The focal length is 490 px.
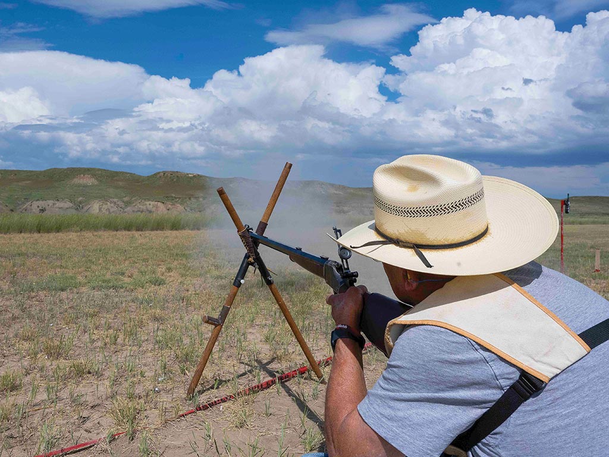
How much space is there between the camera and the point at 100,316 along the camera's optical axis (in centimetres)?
667

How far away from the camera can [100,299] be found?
775cm

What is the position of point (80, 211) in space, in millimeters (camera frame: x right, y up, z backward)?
(-19302, 1461, -42062)

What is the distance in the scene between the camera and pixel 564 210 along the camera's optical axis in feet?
29.6

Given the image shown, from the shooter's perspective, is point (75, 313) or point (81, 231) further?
point (81, 231)

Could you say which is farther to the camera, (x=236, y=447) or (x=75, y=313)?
(x=75, y=313)

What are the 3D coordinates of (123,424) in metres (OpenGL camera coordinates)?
(-1.33, -1.44, -3.59)

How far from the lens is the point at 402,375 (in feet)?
5.01

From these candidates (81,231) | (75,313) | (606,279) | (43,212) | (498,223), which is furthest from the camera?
(43,212)

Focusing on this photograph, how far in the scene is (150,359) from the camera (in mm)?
5043

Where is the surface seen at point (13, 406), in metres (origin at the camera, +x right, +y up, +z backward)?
(-2.25, -1.38, -3.79)

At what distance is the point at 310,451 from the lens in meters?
3.36

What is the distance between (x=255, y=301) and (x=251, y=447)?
13.8 feet

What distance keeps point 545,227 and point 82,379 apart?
4.13 metres

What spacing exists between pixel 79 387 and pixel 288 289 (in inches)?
175

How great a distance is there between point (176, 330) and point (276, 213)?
403 centimetres

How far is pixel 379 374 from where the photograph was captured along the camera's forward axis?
471cm

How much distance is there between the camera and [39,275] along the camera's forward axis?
9.95 meters

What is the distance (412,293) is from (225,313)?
7.62 ft

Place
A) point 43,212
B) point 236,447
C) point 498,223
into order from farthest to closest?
point 43,212
point 236,447
point 498,223

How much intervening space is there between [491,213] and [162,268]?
10238 mm

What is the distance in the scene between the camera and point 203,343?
17.9 ft

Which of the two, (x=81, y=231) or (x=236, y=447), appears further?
(x=81, y=231)
